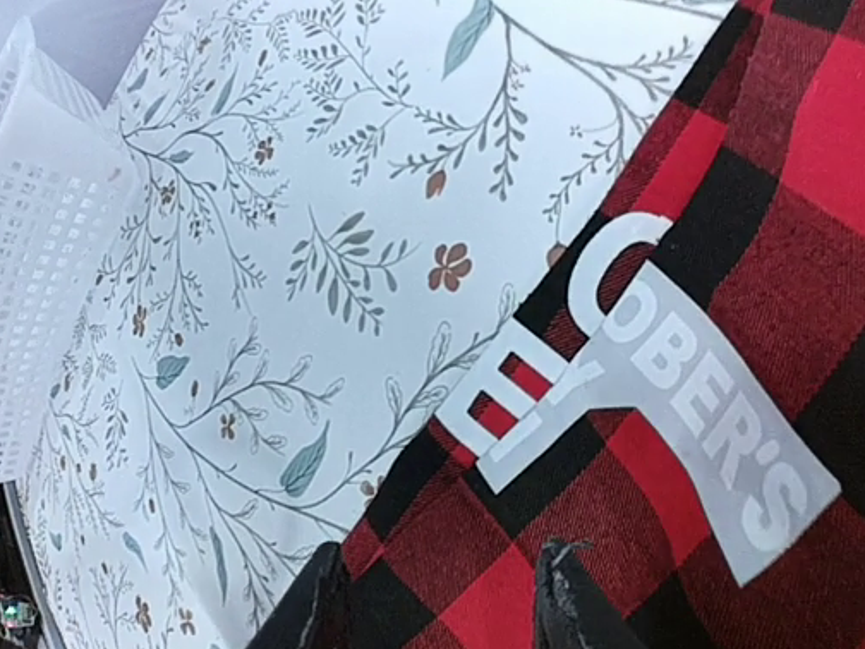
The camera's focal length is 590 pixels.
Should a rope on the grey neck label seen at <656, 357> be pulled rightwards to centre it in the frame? No
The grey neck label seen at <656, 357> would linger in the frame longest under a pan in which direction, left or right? Right
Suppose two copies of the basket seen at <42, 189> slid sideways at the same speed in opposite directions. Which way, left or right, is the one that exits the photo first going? Left
